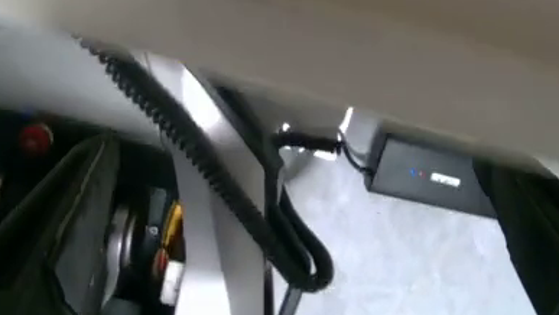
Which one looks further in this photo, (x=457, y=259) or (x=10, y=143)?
(x=457, y=259)

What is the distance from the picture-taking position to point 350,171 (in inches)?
27.44

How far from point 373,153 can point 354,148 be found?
29 mm

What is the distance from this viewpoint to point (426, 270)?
757mm

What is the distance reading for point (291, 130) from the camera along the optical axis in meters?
0.676

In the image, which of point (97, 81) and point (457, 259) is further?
point (457, 259)

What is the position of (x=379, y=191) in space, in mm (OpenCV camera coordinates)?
(143, 49, 679)

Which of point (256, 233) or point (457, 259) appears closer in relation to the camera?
point (256, 233)

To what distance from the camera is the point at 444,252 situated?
744 millimetres

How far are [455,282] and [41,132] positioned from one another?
647mm

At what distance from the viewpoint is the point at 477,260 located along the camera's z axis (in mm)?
749

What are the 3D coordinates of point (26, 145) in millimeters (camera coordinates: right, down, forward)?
(-241, -12, 439)

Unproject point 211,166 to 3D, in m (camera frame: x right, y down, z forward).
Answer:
(-0.062, 0.009, 0.425)

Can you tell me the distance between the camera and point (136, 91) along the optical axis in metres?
0.394

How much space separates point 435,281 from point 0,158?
64.3 cm

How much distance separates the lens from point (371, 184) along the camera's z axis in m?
0.676

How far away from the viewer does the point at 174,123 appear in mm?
406

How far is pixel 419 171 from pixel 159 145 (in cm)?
37.9

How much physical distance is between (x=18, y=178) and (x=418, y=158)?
488 mm

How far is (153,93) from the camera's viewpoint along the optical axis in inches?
15.68
